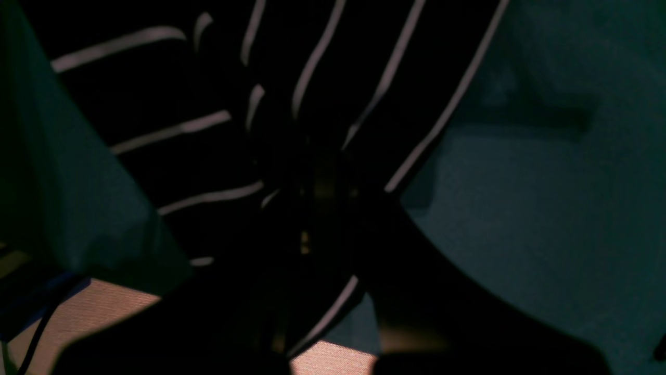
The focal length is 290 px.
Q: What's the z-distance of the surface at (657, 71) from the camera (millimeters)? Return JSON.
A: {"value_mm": 99}
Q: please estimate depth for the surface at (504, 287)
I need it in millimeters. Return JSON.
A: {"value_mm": 128}
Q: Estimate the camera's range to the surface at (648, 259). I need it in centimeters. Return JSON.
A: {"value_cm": 12.1}
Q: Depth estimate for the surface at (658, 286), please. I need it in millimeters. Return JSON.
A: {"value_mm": 125}
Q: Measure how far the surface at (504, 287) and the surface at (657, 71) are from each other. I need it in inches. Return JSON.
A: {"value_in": 3.9}
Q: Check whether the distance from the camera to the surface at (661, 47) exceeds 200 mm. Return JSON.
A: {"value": false}
